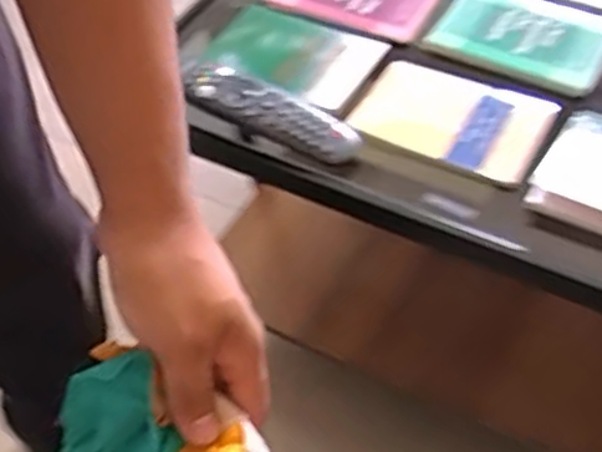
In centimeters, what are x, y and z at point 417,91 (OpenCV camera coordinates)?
(9.7, -11.2, 67.7)

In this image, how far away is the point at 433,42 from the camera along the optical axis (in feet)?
2.313

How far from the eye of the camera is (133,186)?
397mm

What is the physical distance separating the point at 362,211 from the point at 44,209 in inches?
8.94

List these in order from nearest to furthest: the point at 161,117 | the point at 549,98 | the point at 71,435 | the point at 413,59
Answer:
the point at 161,117 → the point at 71,435 → the point at 549,98 → the point at 413,59

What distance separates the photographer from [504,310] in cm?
103.9

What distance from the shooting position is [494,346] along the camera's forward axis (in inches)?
40.89

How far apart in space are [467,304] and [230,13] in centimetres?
49.0

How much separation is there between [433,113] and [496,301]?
44.5 cm

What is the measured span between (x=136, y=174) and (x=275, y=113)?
0.883ft

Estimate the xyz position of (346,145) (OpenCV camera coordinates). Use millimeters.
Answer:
(35, -63, 636)

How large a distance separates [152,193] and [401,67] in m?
0.351

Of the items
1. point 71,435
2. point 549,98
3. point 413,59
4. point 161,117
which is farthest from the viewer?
point 413,59

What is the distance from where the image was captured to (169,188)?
39.7 centimetres

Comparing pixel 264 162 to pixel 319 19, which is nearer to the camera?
pixel 264 162

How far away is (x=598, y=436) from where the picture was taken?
0.962 metres

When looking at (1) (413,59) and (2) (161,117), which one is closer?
(2) (161,117)

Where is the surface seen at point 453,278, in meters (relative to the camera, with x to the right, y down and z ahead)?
(0.198, 0.068, 1.057)

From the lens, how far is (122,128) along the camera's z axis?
15.37 inches

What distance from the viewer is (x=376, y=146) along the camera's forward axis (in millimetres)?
641

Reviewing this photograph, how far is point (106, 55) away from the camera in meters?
0.385

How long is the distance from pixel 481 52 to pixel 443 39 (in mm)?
38
